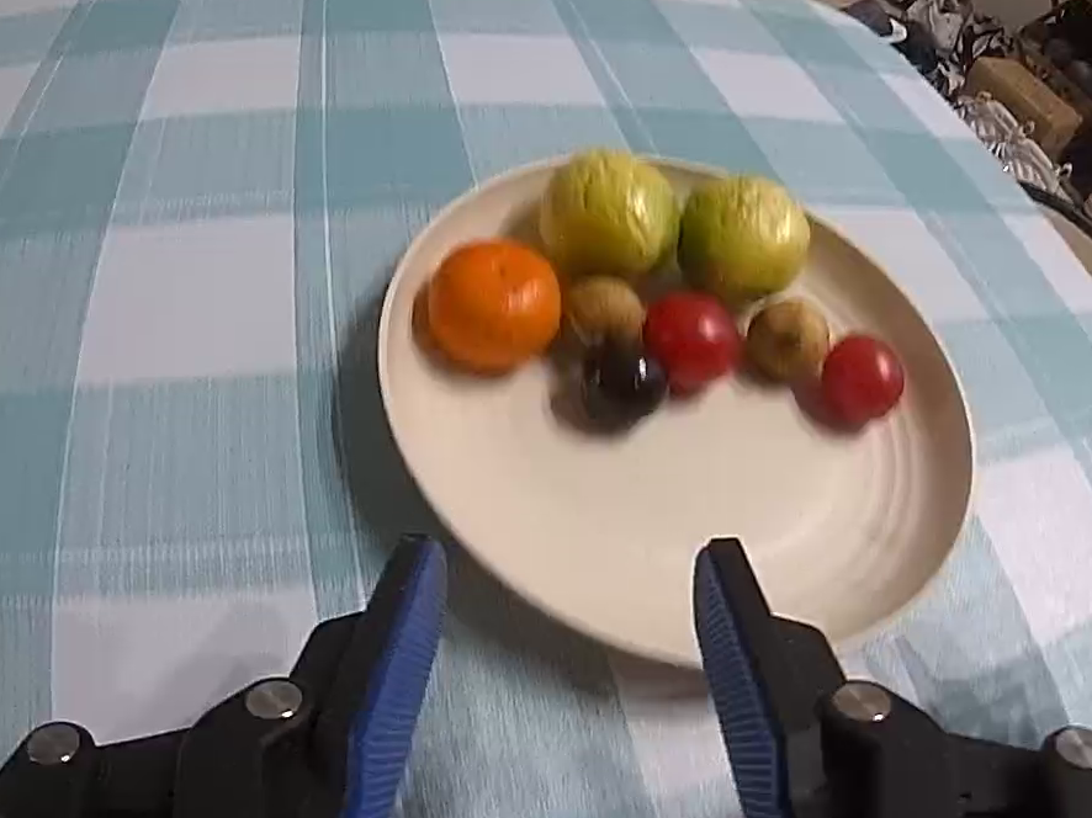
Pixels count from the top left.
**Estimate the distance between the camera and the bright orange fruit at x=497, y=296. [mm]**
around 220mm

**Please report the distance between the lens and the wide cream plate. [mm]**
around 213mm

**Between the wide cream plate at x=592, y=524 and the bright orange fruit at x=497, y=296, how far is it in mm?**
around 71mm

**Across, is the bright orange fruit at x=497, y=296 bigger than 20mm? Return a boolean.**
true

